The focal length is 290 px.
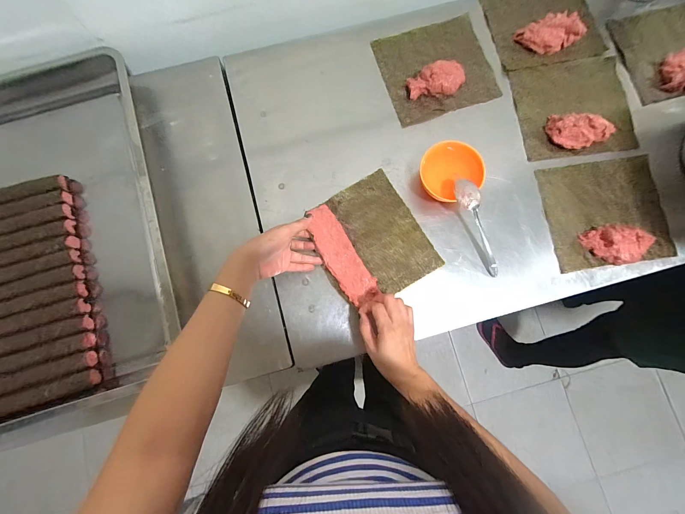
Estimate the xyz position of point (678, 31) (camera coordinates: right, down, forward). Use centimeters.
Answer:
(64.7, -43.4, 55.8)

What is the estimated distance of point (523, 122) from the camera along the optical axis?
1.756 feet

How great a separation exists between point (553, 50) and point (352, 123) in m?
0.407

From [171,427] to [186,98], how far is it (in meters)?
0.562

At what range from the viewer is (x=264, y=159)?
20.88 inches

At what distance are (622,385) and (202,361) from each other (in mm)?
1641

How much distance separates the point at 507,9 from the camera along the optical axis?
0.576 m

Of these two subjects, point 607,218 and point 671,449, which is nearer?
point 607,218

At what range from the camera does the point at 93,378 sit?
45.4 cm

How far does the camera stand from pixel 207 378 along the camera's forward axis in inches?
11.53

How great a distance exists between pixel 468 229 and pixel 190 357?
45.4cm

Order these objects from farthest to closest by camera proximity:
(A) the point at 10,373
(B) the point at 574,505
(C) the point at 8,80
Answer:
1. (B) the point at 574,505
2. (C) the point at 8,80
3. (A) the point at 10,373

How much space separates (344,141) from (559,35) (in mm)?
442

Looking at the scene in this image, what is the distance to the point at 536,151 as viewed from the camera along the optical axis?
523 mm

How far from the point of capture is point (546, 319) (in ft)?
4.042

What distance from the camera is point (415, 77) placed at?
539 millimetres

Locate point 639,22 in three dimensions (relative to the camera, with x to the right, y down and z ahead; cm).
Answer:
(58.1, -45.9, 56.7)

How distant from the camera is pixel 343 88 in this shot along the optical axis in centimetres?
55.5

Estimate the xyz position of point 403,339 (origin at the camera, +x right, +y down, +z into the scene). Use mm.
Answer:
(85, 115, 405)

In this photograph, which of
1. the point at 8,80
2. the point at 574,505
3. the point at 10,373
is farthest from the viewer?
the point at 574,505

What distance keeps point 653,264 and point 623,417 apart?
1.144 m

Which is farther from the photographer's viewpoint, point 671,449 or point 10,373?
point 671,449
